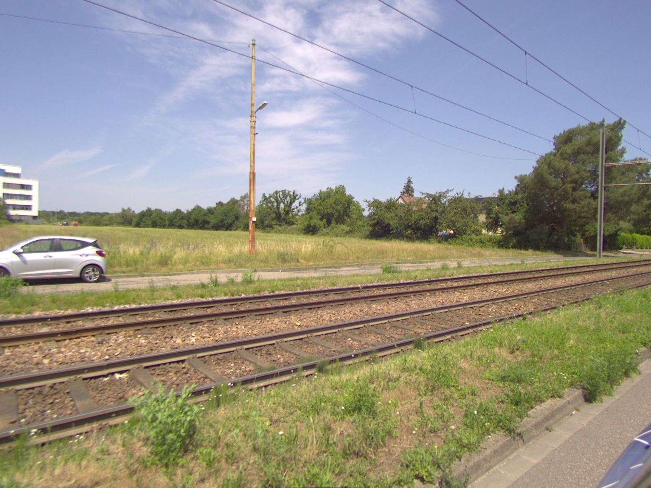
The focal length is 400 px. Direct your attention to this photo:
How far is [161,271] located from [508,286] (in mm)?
13473

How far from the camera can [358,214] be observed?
239ft

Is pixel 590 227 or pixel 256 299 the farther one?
pixel 590 227

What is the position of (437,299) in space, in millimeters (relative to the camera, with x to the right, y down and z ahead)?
(3055, 1451, 11101)

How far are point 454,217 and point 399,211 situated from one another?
9724 mm

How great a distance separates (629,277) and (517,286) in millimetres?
8781

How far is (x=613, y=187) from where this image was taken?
1586 inches

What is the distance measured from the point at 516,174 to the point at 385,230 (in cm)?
2265

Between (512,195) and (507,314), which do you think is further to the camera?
(512,195)

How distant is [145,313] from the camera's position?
28.2 feet

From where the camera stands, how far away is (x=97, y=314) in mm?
8074

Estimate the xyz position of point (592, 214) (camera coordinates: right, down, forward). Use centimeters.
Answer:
(2713, -291, 4126)

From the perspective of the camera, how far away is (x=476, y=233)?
54.9 m

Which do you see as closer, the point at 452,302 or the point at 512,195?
the point at 452,302

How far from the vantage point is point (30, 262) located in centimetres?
1214

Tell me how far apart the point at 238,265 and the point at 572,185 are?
37.9 m

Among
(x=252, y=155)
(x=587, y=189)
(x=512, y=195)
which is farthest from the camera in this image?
(x=512, y=195)

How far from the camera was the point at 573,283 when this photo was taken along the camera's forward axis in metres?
16.1

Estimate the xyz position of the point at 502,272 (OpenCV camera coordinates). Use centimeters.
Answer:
(887, 135, 2027)

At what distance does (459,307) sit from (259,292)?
535cm

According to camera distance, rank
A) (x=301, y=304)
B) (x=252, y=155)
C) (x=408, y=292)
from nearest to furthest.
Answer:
(x=301, y=304)
(x=408, y=292)
(x=252, y=155)

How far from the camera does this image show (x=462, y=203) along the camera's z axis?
184 ft

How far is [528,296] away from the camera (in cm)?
1245
